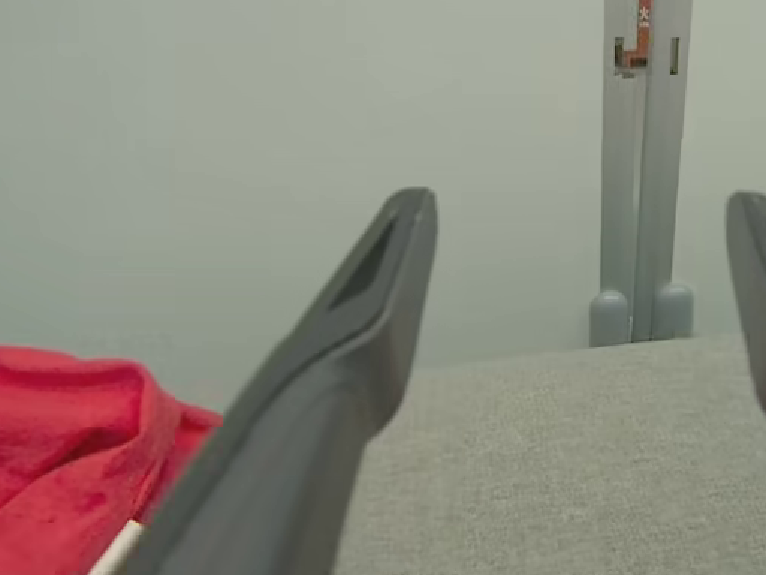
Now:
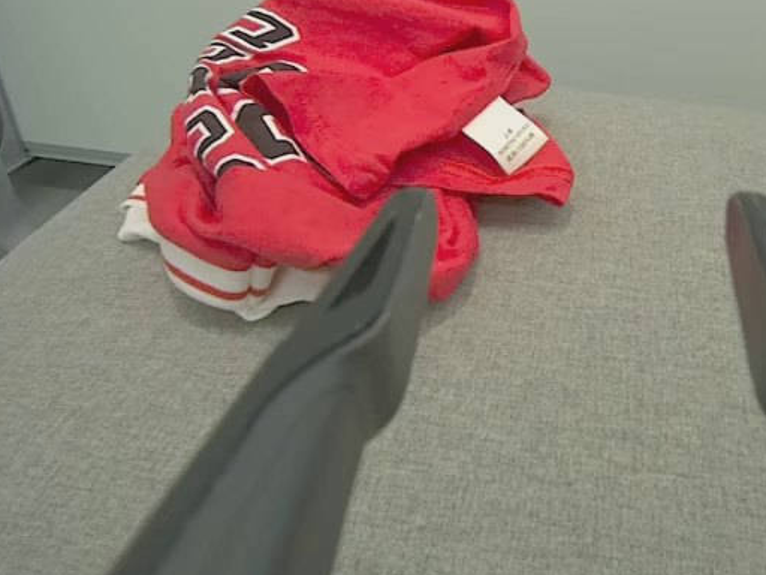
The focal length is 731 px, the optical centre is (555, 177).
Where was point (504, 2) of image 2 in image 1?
[137, 375]
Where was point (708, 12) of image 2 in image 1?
[467, 218]
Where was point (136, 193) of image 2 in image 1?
out of view
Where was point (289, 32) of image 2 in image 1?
out of view
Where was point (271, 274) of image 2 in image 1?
out of view
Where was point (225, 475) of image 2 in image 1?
on the gripper
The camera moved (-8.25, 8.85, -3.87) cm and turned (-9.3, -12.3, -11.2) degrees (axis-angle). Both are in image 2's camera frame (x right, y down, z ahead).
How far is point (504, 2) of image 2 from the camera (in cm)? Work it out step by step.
Match in image 1: (137, 375)
Lens distortion: small
Without the rotation = (137, 375) rotated by (9.3, 12.3, 11.2) degrees = (315, 180)
Parallax in x = 315 - 504 = -189 px
Pixels from centre = 315 - 555 = -240 px
Depth = (focal length · move right - pixels from centre · move ahead) / parallax = (731 · (-8.25) - (-240) · (-3.87)) / (-189) = (-6030.75 - 928.8) / (-189) = -6959.55 / (-189) = 36.8 cm
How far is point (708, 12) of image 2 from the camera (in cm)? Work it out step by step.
Match in image 1: (467, 218)
Lens distortion: small
Without the rotation = (467, 218) rotated by (9.3, 12.3, 11.2) degrees = (629, 97)
Parallax in y = 97 - 12 = 85 px
Pixels from centre = 97 - 177 = -80 px
Depth = (focal length · move down - pixels from centre · move ahead) / parallax = (731 · 8.85 - (-80) · (-3.87)) / 85 = (6469.35 - 309.6) / 85 = 6159.75 / 85 = 72.5 cm
